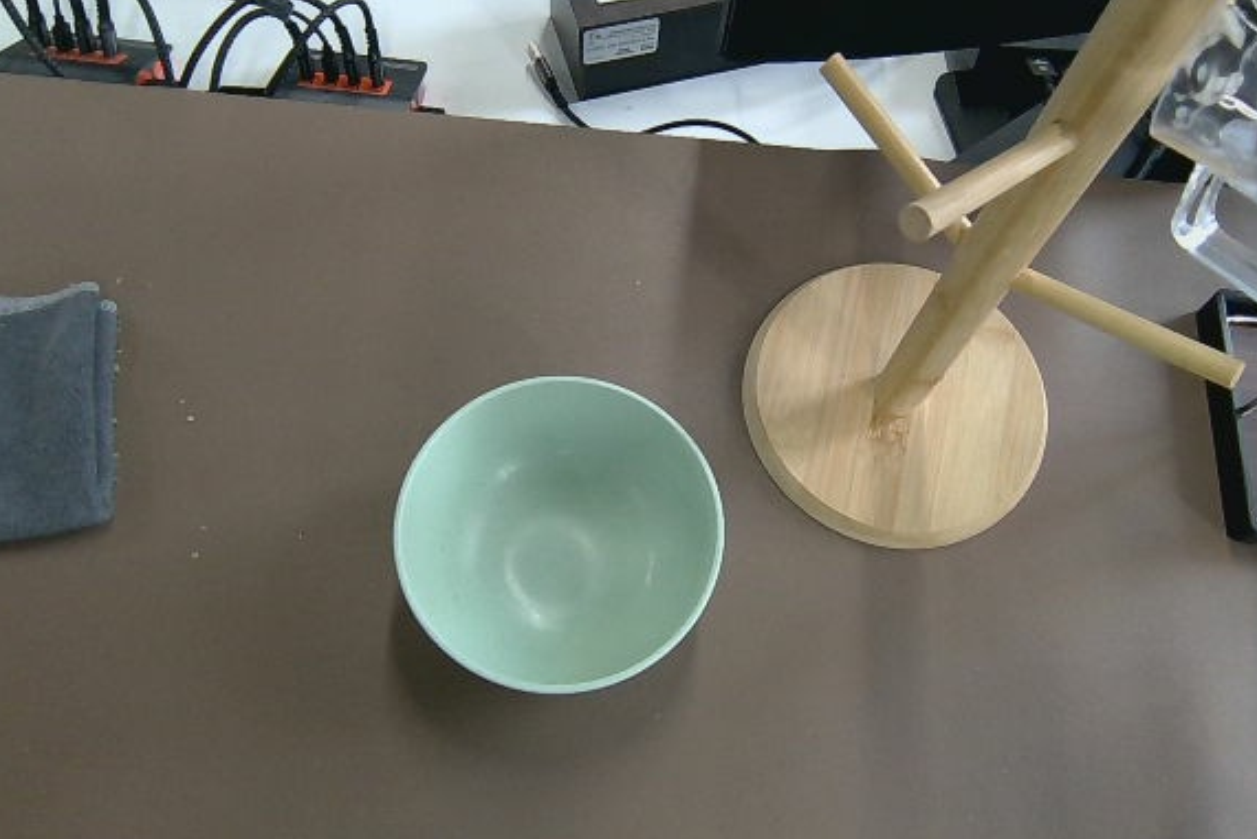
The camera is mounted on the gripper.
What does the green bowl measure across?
13.3 centimetres

